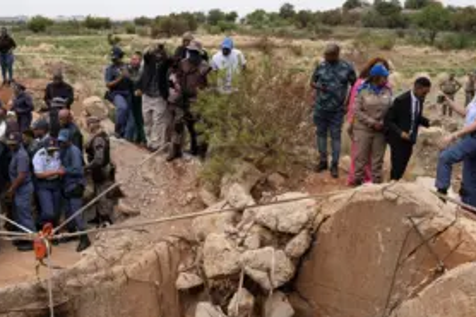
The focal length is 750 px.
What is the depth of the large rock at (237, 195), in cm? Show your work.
Edges: (230, 183), (249, 206)
True size ~ 32.2 cm
Size in the image = sqrt((249 - 230)**2 + (206 - 183)**2) = 30 px
Depth = focal length * true size / size in the image = 750 * 32.2 / 30 = 805.0 cm
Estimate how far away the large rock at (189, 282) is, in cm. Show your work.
Edges: (175, 281), (204, 281)
True size ~ 29.4 cm
Size in the image = 204 - 175 = 29 px
Depth = focal length * true size / size in the image = 750 * 29.4 / 29 = 760.3 cm
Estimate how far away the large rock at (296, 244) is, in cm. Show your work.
Edges: (286, 255), (311, 233)
True size ~ 31.6 cm
Size in the image = sqrt((311 - 286)**2 + (255 - 233)**2) = 33 px
Depth = focal length * true size / size in the image = 750 * 31.6 / 33 = 718.2 cm
